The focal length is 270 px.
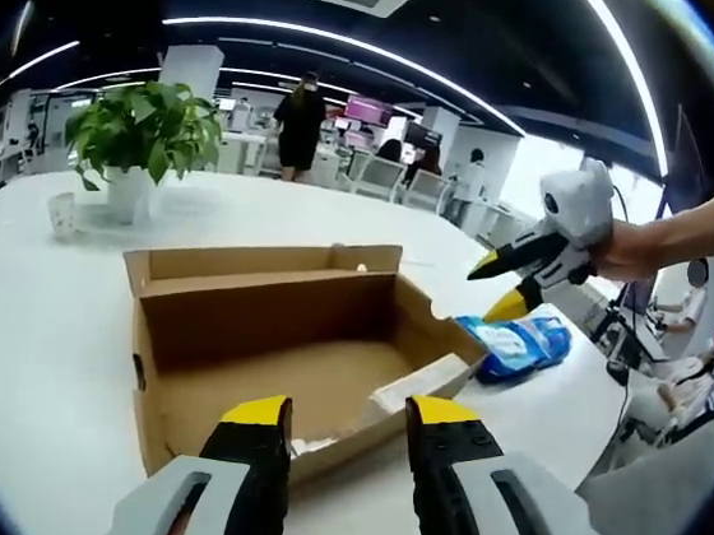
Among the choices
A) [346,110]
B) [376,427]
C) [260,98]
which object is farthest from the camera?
[260,98]

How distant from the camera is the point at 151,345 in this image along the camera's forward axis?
0.178 metres

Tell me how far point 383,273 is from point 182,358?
24.3 cm

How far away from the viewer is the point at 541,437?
242mm

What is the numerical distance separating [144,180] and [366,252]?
1.477ft

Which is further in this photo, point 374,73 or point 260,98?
point 260,98

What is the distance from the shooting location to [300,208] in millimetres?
761

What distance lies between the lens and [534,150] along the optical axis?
14.351ft

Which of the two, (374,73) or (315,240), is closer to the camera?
(315,240)

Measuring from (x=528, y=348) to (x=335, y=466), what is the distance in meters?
0.357

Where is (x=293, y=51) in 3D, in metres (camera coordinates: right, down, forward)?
(-1.232, -4.377, 4.017)

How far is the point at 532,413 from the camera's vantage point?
0.921 feet

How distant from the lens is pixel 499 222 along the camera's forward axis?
423.7 cm

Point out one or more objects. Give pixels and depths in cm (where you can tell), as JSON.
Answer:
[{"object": "white table", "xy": [36, 359]}, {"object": "cardboard shoe box", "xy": [292, 347], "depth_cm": 28.9}]

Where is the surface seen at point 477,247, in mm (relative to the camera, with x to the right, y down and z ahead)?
(480, -82, 999)

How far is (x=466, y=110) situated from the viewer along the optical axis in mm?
5181

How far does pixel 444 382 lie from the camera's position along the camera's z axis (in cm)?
21.6

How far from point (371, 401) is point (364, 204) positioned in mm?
904
